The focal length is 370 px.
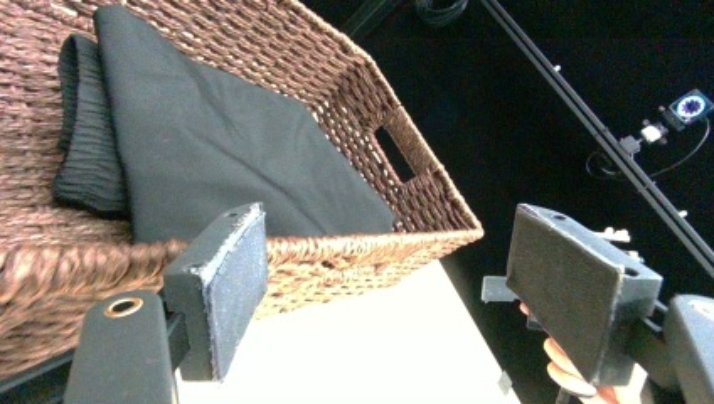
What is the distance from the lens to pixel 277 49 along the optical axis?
380mm

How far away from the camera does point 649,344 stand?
0.063m

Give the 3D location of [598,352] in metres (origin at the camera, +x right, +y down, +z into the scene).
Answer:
(0.047, 0.029, 0.070)

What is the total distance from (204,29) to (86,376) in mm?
348

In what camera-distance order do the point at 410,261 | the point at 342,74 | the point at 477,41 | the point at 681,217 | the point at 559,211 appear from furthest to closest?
the point at 477,41
the point at 559,211
the point at 681,217
the point at 342,74
the point at 410,261

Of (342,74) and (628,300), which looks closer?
(628,300)

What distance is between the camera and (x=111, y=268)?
0.279 feet

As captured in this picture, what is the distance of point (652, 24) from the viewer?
105.1cm

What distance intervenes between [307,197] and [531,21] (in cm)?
128.1

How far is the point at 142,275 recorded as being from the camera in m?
0.094

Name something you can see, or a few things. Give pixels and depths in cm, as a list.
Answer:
- cloth (228, 142): 24.8 cm

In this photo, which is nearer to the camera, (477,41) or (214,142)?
(214,142)

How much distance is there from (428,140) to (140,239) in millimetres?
1350

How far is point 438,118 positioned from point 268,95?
1.176m

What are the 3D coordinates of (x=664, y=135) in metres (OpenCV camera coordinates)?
(0.869, -0.189, 1.025)

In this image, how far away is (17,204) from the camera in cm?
18.5

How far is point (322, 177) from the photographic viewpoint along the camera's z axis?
34.1 cm

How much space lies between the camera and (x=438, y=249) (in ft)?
1.071
